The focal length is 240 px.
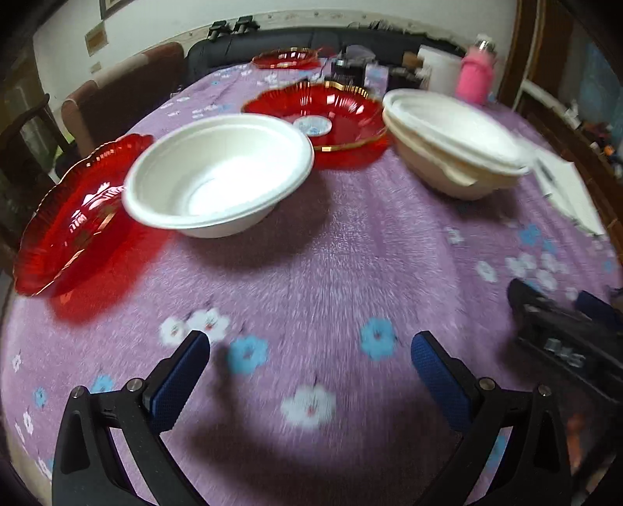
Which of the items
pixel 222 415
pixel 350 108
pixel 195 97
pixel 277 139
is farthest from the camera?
pixel 195 97

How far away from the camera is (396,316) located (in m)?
0.127

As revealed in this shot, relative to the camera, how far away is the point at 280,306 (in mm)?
132

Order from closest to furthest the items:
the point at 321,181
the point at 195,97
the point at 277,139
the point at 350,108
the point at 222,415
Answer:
1. the point at 222,415
2. the point at 277,139
3. the point at 321,181
4. the point at 350,108
5. the point at 195,97

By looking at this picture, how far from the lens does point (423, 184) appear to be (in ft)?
0.608

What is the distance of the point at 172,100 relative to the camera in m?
0.343

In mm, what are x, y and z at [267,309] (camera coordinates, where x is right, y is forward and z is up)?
(-24, 131, -26)

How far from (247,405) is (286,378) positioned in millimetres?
25

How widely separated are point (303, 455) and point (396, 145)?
23.2 centimetres

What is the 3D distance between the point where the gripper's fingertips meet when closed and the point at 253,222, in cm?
7.4

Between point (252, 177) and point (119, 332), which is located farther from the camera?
point (252, 177)

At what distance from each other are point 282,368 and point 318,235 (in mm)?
87

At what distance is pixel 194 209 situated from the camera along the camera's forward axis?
16.7 cm

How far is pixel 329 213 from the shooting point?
0.169m

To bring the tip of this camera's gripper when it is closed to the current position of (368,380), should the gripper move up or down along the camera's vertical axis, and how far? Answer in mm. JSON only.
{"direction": "down", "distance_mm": 25}

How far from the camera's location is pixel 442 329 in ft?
0.399

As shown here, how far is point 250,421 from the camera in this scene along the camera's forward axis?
9.7 cm

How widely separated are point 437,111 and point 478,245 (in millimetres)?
157

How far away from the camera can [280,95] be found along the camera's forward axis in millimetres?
243

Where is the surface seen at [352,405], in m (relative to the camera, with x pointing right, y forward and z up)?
(0.021, 0.102, -0.071)

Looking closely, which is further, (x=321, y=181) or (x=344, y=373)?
(x=321, y=181)

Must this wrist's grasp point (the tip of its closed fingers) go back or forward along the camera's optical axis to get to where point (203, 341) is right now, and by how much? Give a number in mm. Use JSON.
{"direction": "back", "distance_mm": 28}

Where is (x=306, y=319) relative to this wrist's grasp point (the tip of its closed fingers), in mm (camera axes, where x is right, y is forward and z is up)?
(-2, -3, 4)

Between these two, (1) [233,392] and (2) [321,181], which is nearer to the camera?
(1) [233,392]

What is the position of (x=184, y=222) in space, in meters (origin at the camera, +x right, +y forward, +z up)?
(-0.062, 0.105, 0.020)

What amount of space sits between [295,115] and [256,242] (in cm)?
19.3

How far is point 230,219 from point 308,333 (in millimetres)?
71
